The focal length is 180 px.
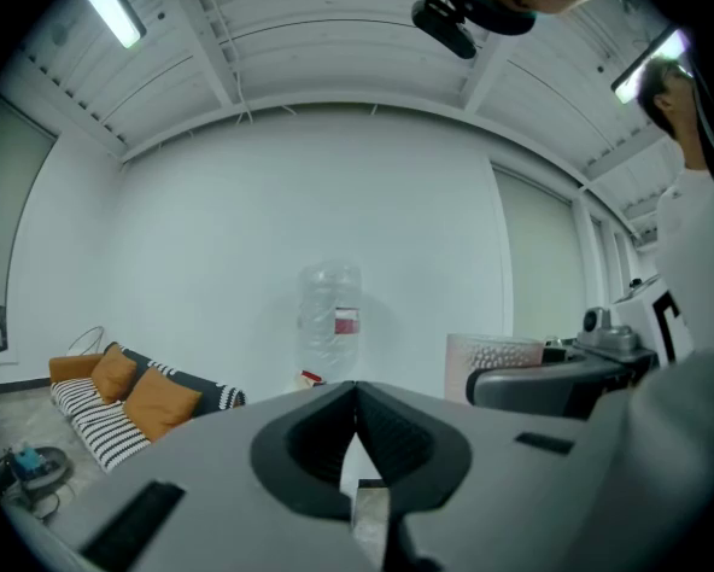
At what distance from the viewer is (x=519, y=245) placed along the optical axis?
108.1cm

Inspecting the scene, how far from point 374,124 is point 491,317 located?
1.606 metres

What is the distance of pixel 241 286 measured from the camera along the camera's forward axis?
0.930 meters

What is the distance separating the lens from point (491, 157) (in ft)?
3.791

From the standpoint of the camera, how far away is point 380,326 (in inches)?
35.85

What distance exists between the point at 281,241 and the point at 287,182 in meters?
0.416

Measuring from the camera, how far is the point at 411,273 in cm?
96.3

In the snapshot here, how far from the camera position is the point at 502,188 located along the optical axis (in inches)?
45.45

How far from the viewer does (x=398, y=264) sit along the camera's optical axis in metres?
0.967

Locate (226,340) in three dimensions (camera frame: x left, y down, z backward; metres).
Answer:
(0.741, 0.306, -0.877)

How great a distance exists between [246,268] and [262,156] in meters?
0.853

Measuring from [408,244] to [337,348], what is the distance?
684 mm

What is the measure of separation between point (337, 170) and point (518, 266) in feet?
4.632

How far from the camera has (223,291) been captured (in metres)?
0.924

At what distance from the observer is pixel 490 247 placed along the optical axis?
102.1cm

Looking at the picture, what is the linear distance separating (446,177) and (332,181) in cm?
77.6

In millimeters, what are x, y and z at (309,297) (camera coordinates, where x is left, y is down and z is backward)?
(173, 41, -648)

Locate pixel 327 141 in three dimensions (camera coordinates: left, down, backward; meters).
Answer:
(0.212, -1.031, -1.104)
